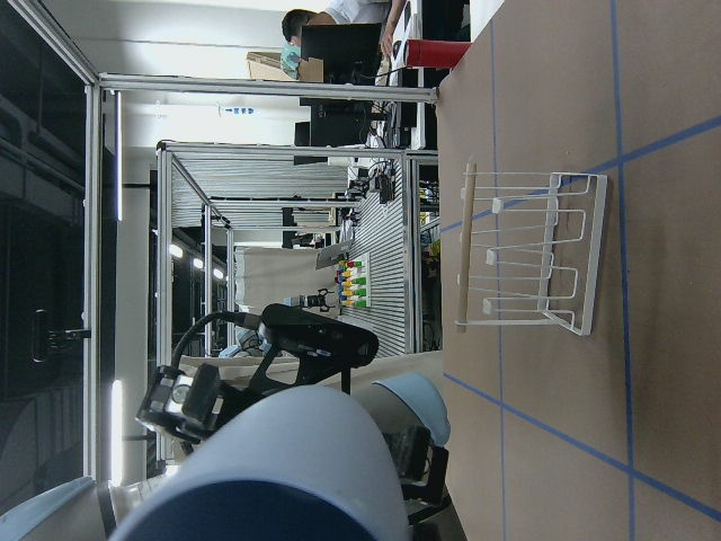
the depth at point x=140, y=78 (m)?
1.316 m.
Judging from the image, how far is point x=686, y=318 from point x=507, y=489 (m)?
0.618 m.
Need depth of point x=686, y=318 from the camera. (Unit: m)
0.566 m.
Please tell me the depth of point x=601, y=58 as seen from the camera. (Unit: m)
0.711 m.
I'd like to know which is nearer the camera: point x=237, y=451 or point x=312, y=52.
Point x=237, y=451.
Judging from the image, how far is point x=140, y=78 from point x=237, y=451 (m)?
1.396 m.
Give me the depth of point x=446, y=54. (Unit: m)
1.297 m.
